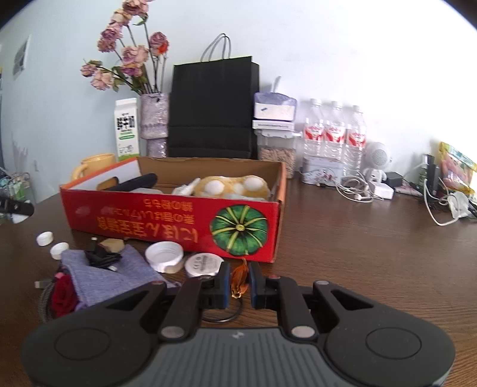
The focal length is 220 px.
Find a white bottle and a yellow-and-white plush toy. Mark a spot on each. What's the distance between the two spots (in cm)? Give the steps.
White bottle: at (335, 126), depth ≈ 54.5 cm
Yellow-and-white plush toy: at (250, 186), depth ≈ 28.4 cm
Offset across the image ≈ 33.0 cm
Depth offset = 54.5 − 28.4 = 26.1 cm
Straight-line distance = √(offset across the image² + depth offset²) = √(33.0² + 26.1²) = 42.1 cm
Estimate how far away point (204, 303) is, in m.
0.086
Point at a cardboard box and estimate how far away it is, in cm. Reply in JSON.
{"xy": [181, 219], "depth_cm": 23.4}
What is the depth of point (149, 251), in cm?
23.0
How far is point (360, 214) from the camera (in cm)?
37.9
